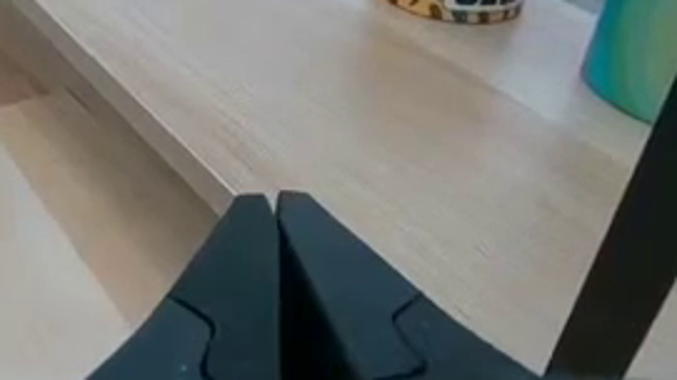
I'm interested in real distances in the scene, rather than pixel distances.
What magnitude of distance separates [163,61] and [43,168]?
0.06 meters

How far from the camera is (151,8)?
0.31m

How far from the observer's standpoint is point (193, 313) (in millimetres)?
72

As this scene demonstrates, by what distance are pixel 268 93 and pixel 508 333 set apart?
0.11 meters

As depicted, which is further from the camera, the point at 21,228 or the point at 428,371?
the point at 21,228

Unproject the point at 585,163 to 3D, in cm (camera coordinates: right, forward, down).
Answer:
(7.3, 26.7, -0.9)

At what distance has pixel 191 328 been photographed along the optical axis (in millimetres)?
69

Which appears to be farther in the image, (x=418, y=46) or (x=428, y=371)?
(x=418, y=46)

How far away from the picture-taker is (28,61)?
0.35 meters

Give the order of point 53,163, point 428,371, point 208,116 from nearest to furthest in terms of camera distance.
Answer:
point 428,371, point 208,116, point 53,163

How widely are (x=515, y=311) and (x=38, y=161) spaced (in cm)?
17.9

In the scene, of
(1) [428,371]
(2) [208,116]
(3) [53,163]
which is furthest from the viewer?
(3) [53,163]

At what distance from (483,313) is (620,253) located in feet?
0.24

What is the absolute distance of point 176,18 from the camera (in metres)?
0.31

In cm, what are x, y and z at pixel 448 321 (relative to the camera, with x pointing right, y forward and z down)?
(0.9, 7.6, 1.1)

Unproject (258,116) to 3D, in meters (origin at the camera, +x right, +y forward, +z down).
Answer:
(-0.026, 0.261, -0.024)

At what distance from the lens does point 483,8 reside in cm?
33.4

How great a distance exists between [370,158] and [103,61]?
100 mm

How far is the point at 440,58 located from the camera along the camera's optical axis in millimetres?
311

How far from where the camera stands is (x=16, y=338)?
0.23 metres

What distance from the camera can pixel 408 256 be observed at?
0.22 meters

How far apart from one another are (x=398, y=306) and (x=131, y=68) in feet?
0.71
